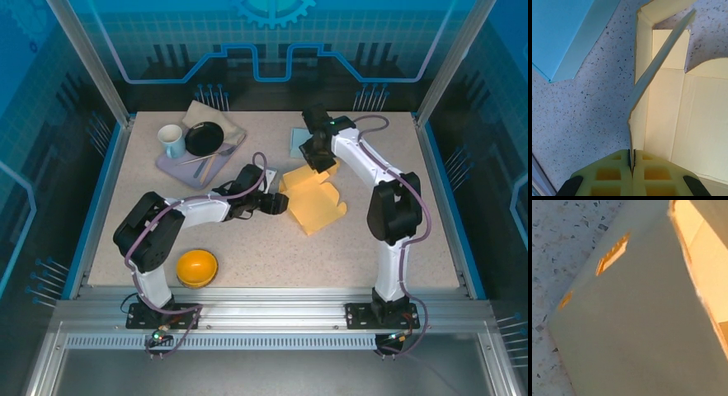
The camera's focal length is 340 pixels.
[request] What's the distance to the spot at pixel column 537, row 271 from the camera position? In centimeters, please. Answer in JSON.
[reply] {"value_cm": 15.1}
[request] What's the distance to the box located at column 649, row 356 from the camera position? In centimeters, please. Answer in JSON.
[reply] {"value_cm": 7.8}
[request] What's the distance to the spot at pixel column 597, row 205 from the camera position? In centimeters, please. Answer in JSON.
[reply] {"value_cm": 17.1}
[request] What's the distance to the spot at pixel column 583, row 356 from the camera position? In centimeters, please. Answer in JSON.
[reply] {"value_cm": 11.7}
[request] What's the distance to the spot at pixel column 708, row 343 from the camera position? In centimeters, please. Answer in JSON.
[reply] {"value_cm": 6.1}
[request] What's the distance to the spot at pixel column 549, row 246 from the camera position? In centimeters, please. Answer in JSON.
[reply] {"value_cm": 15.7}
